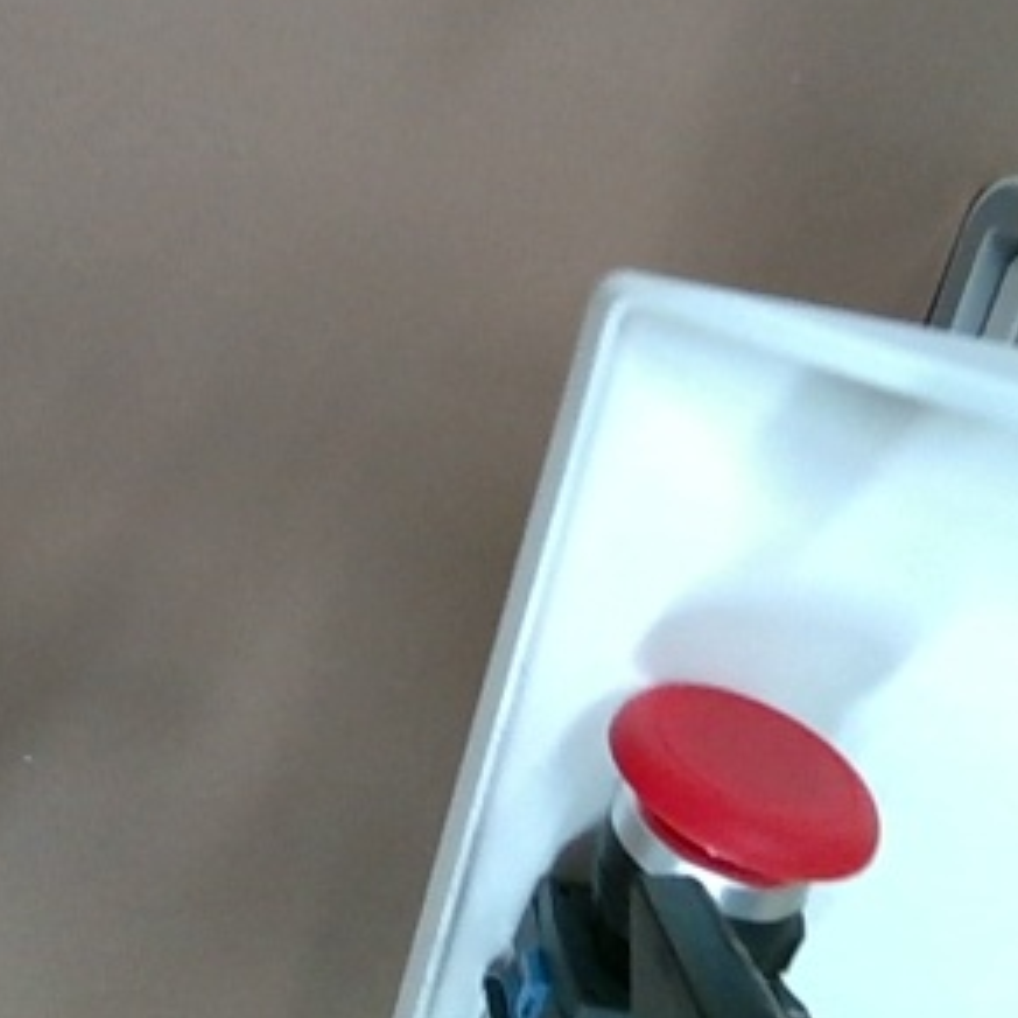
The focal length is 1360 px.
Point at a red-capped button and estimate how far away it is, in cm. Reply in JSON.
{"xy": [739, 781], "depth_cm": 18.2}
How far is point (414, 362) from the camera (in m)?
0.345
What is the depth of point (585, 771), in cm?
20.3
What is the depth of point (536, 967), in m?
0.203
